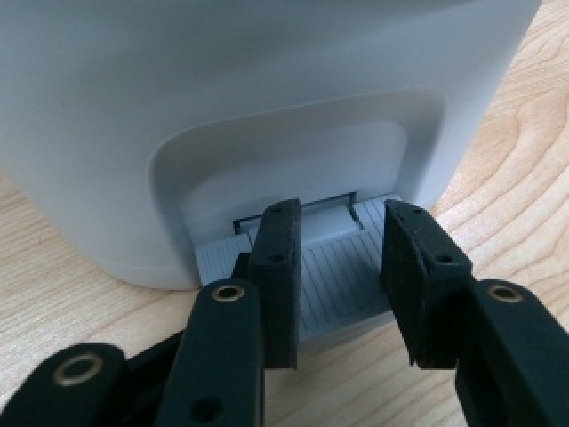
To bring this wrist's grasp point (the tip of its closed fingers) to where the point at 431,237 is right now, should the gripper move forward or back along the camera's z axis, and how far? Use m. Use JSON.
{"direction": "back", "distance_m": 0.033}

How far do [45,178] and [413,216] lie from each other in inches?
3.27

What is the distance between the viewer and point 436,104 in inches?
3.58

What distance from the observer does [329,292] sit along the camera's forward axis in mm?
95

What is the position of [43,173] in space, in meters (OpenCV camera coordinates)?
(-0.052, -0.009, 0.086)

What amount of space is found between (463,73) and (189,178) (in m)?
0.068

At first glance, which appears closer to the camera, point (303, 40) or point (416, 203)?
point (303, 40)

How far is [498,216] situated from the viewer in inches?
6.12

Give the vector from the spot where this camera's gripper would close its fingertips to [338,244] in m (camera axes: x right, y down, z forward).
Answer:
(-0.002, 0.002, -0.010)

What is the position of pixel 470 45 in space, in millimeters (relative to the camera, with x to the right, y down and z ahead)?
(39, -36, 79)

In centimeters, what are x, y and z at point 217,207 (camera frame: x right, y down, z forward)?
(-1.8, -0.2, 10.8)

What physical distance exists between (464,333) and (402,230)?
0.024 meters

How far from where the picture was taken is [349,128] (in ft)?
0.305

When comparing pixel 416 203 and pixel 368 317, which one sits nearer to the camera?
pixel 368 317

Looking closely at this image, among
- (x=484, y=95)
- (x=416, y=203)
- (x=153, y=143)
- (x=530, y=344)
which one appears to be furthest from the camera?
(x=416, y=203)

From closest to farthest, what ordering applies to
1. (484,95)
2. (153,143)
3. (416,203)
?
(153,143)
(484,95)
(416,203)

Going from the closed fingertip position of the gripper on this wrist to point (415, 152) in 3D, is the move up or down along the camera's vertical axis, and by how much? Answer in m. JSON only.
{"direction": "up", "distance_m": 0.024}

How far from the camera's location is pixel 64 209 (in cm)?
9.8

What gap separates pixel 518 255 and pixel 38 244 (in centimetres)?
18.4

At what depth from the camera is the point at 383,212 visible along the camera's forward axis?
112mm

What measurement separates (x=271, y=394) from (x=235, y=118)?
0.084 m

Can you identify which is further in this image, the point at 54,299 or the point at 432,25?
the point at 54,299

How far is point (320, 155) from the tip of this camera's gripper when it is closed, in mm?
25

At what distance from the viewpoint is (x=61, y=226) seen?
0.114 meters

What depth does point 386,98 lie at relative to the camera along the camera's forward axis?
0.273ft

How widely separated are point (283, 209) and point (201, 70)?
0.048 meters

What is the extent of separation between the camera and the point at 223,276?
0.325 feet
